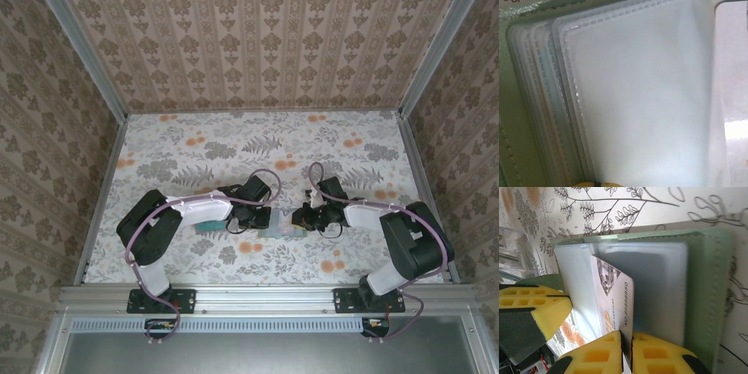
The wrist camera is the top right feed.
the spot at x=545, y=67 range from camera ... 8 cm
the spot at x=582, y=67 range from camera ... 8 cm
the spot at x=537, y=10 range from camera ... 8 cm
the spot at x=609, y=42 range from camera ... 8 cm
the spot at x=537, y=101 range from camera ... 8 cm
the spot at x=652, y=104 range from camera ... 9 cm
